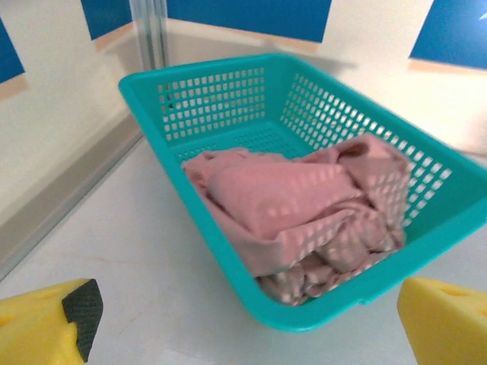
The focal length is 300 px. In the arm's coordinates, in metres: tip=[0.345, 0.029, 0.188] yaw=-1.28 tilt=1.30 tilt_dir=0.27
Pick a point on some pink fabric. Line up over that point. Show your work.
Pink fabric: pixel (308, 220)
Where the gripper would land: below the picture
Gap right in the picture ~ 0.059 m
Gap up in the picture ~ 0.117 m
Picture right, in the arm's axes = (cos(yaw), sin(yaw)) = (cos(-1.28), sin(-1.28)) = (0.287, -0.958)
Picture up, in the arm's axes = (-sin(yaw), cos(yaw)) = (0.958, 0.287)
Move = gap right * picture right + gap up * picture up = 0.059 * (0.287, -0.958) + 0.117 * (0.958, 0.287) = (0.129, -0.023) m
Goal = tip + move = (0.345, 0.029) + (0.129, -0.023) = (0.474, 0.006) m
Length of the move = sqrt(0.129**2 + (-0.023)**2) = 0.131 m
Lined up to begin with (within 0.02 m)? 0.131 >= 0.02, so no
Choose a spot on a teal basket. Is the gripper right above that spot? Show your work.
Teal basket: pixel (268, 103)
Where the gripper would land: below the picture
Gap right in the picture ~ 0.045 m
Gap up in the picture ~ 0.386 m
Picture right, in the arm's axes = (cos(yaw), sin(yaw)) = (cos(-1.28), sin(-1.28)) = (0.287, -0.958)
Picture up, in the arm's axes = (-sin(yaw), cos(yaw)) = (0.958, 0.287)
Move = gap right * picture right + gap up * picture up = 0.045 * (0.287, -0.958) + 0.386 * (0.958, 0.287) = (0.383, 0.068) m
Goal = tip + move = (0.345, 0.029) + (0.383, 0.068) = (0.728, 0.097) m
Length of the move = sqrt(0.383**2 + 0.068**2) = 0.389 m
Lined up (within 0.02 m)? 0.389 >= 0.02, so no
